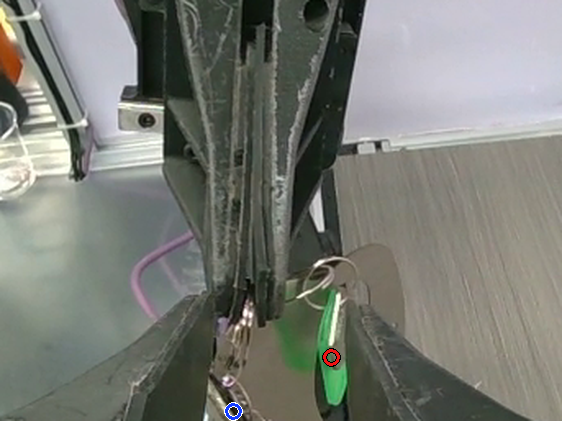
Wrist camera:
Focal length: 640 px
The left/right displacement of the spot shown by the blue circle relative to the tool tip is 1.1 cm to the left.
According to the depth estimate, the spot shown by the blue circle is 16.6 cm from the camera.
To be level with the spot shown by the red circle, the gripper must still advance 1.3 cm.
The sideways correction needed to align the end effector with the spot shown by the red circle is 1.6 cm to the right.
